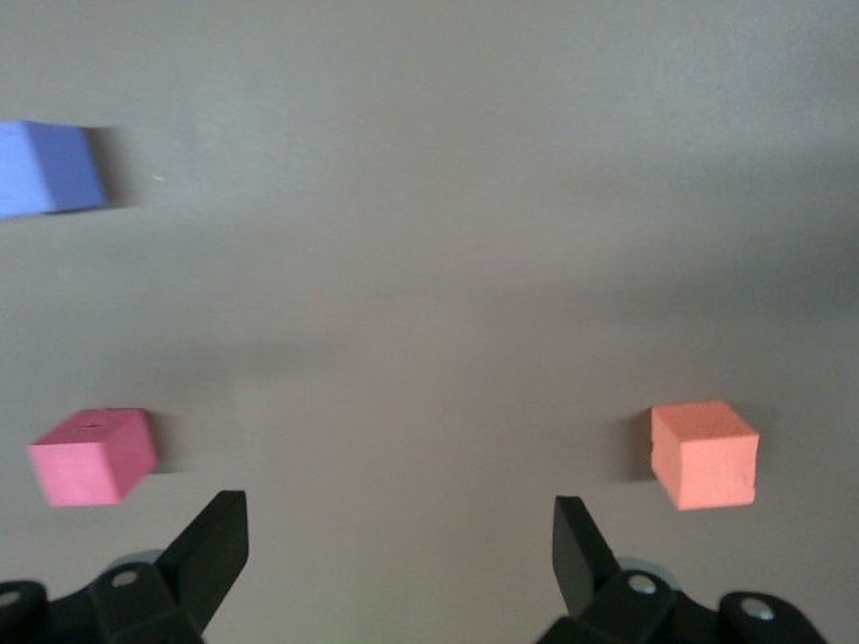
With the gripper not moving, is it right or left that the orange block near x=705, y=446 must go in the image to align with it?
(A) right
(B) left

(B) left

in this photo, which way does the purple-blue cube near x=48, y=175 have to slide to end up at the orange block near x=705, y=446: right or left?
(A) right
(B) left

(A) right

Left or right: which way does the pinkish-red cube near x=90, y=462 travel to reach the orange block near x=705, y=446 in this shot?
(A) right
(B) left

(A) right

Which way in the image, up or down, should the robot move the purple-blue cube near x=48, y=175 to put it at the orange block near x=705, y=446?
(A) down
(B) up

(A) down

